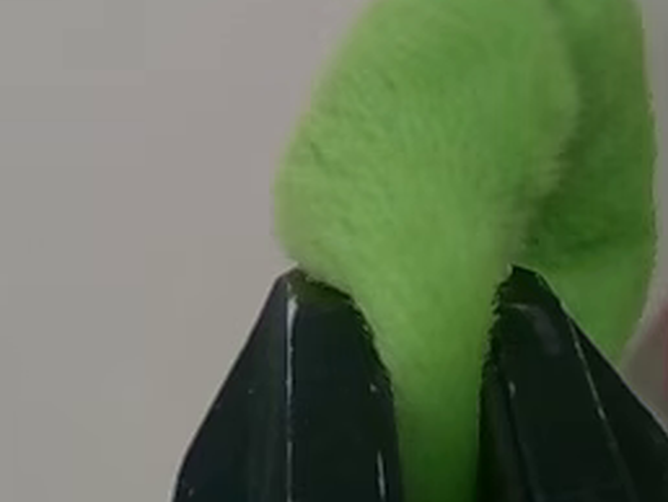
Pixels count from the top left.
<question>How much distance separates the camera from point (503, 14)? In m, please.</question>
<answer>0.087 metres.</answer>
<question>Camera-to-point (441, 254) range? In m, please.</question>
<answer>0.078 metres.</answer>
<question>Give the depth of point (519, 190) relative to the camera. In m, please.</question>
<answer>0.085 metres.</answer>
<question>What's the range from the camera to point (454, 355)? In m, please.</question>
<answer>0.075 metres.</answer>
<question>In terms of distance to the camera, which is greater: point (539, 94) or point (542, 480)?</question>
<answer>Point (539, 94).</answer>
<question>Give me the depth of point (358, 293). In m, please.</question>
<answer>0.078 metres.</answer>
